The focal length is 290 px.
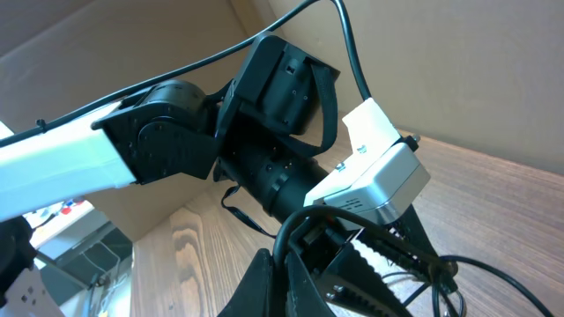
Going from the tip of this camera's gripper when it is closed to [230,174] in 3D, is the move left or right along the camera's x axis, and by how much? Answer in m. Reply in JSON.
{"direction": "left", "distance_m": 0.041}

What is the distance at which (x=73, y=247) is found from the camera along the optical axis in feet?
6.84

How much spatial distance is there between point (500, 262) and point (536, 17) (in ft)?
1.05

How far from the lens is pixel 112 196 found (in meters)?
0.85

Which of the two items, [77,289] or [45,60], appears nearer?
[45,60]

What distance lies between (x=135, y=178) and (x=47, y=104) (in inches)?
28.51

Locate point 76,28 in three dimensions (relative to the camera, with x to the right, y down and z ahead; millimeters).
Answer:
(-504, -321, 702)

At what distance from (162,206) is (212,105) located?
0.78 metres

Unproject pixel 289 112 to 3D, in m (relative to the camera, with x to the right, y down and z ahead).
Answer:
(0.008, -0.034, 0.211)

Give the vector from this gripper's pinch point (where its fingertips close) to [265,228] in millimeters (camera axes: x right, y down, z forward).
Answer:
(-32, 131, 579)

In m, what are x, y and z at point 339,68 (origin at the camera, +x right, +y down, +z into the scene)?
(0.166, -0.246, 0.781)

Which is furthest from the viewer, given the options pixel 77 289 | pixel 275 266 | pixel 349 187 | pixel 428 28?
pixel 77 289

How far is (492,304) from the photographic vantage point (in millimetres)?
358

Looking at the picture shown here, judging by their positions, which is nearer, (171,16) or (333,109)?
(333,109)

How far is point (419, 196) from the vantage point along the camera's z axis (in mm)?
532

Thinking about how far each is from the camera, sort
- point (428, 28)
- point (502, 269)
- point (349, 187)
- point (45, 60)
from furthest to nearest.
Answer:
1. point (45, 60)
2. point (428, 28)
3. point (502, 269)
4. point (349, 187)

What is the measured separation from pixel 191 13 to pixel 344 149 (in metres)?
0.57

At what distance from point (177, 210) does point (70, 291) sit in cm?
196.3

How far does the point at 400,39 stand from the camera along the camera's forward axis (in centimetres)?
54.4

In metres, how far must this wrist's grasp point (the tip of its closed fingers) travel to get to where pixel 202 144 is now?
0.13

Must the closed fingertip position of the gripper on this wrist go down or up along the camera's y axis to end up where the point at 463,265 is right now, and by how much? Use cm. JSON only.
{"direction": "down", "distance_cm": 12.0}

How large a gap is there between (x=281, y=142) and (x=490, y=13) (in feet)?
1.24

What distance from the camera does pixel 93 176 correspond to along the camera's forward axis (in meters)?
0.21

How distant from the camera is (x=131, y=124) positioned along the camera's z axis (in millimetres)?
196

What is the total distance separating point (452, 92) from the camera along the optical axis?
0.52 m

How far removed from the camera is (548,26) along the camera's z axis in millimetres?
344
